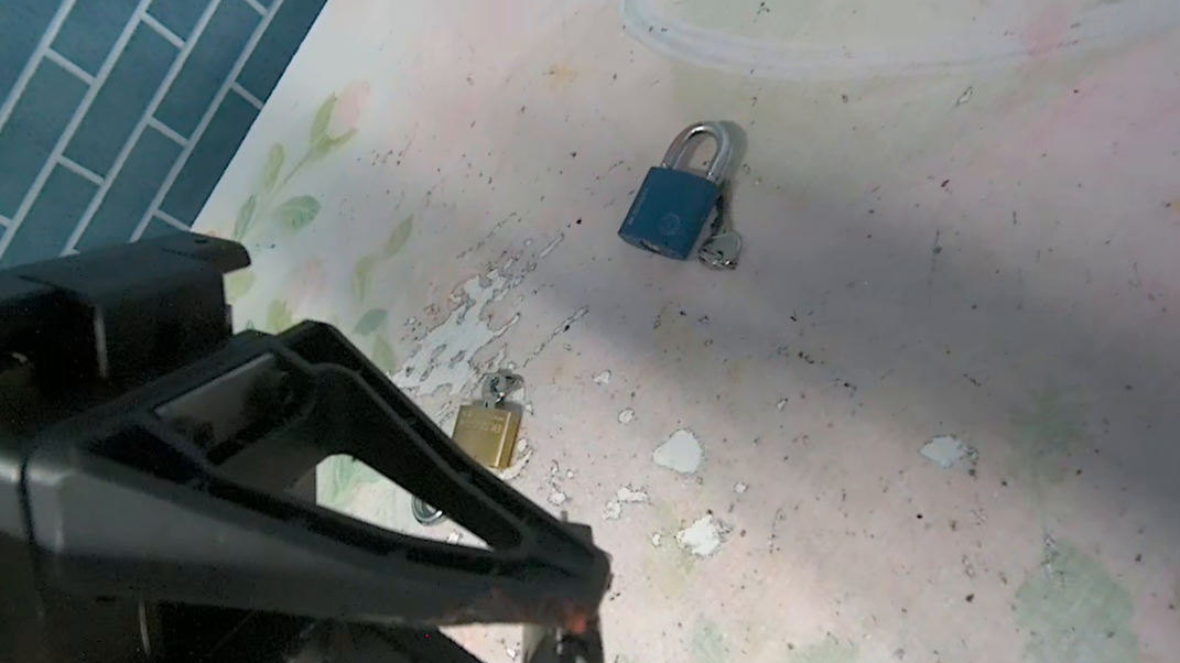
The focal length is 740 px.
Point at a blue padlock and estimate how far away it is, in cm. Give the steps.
Location: (672, 219)
Edges: (654, 252), (717, 122)
Size in pixels = sqrt((717 - 654)^2 + (252 - 122)^2) = 144 px
Actual size: about 7.2 cm
Distance from the camera = focal length * actual size / size in pixels = 740 * 7.2 / 144 = 37.0 cm
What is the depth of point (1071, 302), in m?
0.257
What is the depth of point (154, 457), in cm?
11.0
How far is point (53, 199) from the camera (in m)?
0.607
